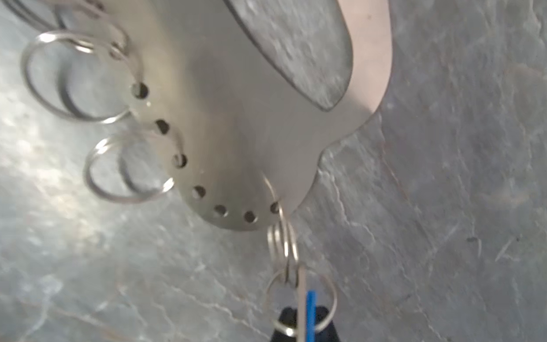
In camera coordinates, the surface at x=119, y=96 has a depth of 85 mm.
The surface at x=52, y=334 has a depth from the camera of 101 mm.
From where the picture was taken, the surface at x=204, y=122 is about 89 mm away.
The straight-line distance between the surface at x=377, y=71 and the surface at x=268, y=135 is 42 mm.
Going straight from the surface at x=204, y=122 to the surface at x=44, y=6 covers 45 mm.
The distance from the camera to the surface at x=44, y=6 is 76 mm.
